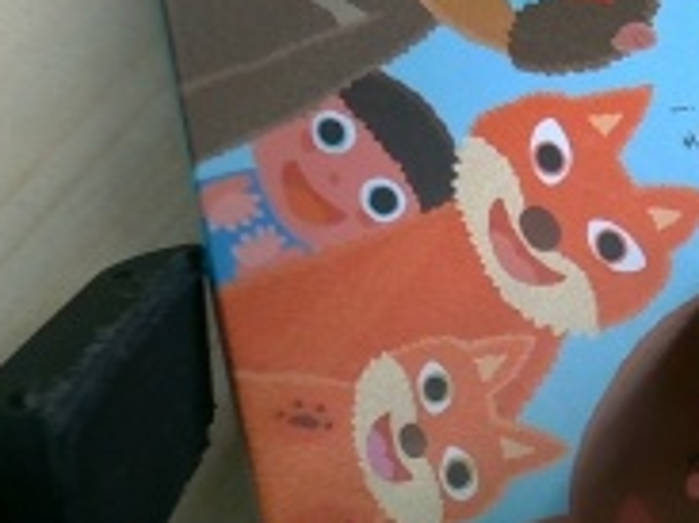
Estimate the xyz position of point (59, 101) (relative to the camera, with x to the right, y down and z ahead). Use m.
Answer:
(-0.044, -0.025, 0.131)

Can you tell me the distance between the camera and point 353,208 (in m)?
0.08

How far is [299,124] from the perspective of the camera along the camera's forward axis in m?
0.09

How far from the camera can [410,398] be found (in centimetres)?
8.1

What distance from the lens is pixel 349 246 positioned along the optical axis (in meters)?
0.08

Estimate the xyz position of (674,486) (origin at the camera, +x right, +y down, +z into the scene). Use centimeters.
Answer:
(3.4, 2.3, 8.4)

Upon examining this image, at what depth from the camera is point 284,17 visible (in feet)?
0.29

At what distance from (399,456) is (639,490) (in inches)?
1.01

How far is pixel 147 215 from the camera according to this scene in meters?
0.13

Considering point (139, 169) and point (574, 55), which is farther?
point (139, 169)

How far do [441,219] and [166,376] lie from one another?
31 mm

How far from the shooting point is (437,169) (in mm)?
86

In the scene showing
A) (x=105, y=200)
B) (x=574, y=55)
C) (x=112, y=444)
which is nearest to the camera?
(x=112, y=444)

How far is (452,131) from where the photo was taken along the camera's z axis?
8.7 cm

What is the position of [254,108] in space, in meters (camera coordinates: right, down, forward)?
(-0.009, -0.015, 0.085)

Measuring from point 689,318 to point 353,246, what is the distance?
38 mm

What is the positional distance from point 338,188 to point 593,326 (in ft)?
0.10

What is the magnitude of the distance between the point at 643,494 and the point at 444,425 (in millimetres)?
22

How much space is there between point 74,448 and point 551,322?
47 mm

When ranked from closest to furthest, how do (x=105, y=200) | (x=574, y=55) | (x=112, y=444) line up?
(x=112, y=444) < (x=574, y=55) < (x=105, y=200)

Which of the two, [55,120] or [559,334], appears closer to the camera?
[559,334]

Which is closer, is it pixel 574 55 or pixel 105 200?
pixel 574 55

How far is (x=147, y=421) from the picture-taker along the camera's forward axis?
0.08 metres
